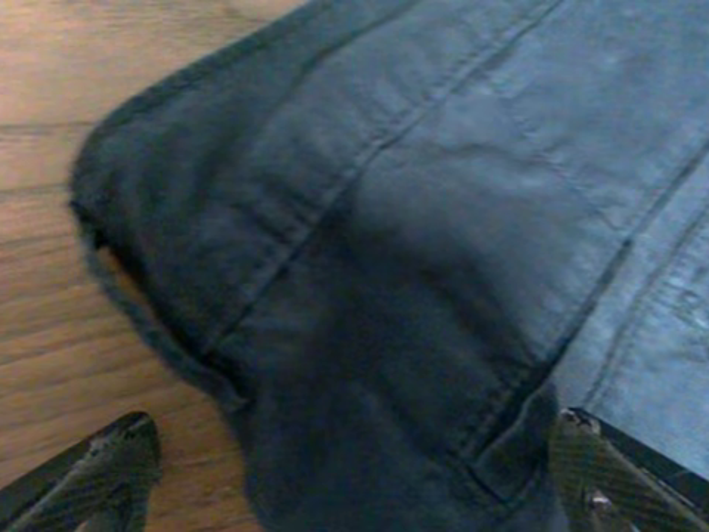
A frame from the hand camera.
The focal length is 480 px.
Q: I'm aiming for the grey cloth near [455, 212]: left or right from here?
A: right
Q: How much reach is still needed along the approach axis to get level with the grey cloth (centimeters)? Just the number.
A: 5
